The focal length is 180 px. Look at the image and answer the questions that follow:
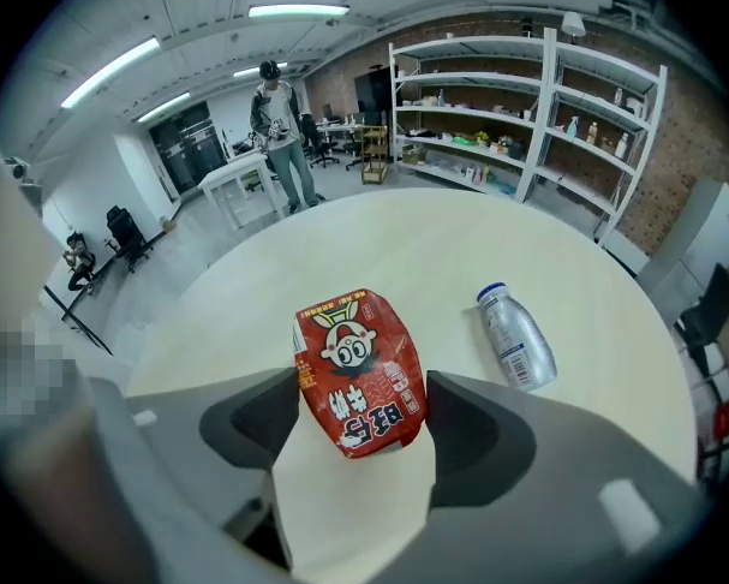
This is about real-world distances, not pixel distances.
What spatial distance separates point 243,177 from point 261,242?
3864 mm

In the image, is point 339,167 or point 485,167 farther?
point 339,167

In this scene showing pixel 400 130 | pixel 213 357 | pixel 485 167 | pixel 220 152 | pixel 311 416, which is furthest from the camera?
pixel 220 152

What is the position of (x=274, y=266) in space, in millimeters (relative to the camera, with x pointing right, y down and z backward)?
(-144, -40, -271)

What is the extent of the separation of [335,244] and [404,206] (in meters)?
0.176

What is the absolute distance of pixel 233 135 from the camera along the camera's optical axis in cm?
337.6

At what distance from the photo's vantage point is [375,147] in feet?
7.198

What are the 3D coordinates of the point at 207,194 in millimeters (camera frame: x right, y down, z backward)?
(-1219, -741, -1026)

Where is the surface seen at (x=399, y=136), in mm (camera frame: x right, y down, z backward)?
(517, -2302, -2145)

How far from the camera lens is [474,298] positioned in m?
0.201

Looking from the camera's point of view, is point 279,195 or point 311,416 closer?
point 311,416

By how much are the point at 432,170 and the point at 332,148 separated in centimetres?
326.9

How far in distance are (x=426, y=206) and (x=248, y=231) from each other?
2269 mm

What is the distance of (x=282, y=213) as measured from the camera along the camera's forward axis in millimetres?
1592

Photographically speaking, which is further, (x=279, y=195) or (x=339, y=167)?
(x=339, y=167)

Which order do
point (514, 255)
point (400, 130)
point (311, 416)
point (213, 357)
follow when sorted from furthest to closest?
point (400, 130)
point (514, 255)
point (213, 357)
point (311, 416)

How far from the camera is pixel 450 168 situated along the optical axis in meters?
2.156

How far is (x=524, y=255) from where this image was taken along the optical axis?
237 millimetres

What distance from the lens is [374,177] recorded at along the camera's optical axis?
232.4 centimetres

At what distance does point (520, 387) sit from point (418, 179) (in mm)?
2966

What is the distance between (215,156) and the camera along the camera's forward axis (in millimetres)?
3590

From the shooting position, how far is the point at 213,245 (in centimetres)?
183.8

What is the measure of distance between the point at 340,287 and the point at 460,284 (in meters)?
0.155
